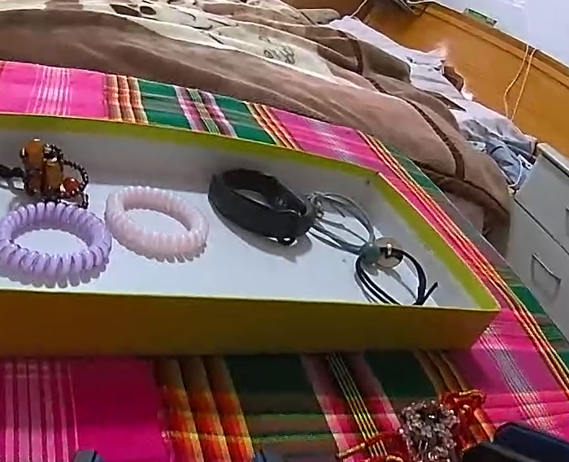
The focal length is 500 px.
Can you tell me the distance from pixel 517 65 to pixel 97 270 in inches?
72.34

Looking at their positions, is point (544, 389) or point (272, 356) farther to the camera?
point (544, 389)

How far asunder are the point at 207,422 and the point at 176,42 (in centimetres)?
89.6

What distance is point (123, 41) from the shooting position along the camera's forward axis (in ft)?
2.63

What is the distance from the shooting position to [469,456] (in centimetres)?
17.1

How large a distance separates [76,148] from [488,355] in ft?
0.92

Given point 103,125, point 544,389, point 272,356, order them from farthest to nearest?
point 544,389 > point 103,125 > point 272,356

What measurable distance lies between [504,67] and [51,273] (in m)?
1.88

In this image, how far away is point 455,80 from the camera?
1.85m

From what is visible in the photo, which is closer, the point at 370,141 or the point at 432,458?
the point at 432,458

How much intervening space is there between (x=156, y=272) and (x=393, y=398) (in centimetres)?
12.5

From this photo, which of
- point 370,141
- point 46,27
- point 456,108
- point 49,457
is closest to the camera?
point 49,457

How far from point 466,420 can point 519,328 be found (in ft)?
0.54

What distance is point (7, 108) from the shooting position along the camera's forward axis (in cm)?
32.4

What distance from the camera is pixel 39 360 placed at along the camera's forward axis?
0.16m

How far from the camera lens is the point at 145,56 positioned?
2.563 ft

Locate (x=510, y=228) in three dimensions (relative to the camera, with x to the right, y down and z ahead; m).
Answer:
(0.572, -0.031, 1.173)

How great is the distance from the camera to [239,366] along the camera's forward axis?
7.77 inches

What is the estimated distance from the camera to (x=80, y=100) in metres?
0.38

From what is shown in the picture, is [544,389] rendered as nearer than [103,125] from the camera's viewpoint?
No

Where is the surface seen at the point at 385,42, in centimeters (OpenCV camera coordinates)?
(43.8, -78.2, 194.0)

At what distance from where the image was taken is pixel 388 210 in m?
0.36

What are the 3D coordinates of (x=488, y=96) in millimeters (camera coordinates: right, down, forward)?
(778, -529, 1740)
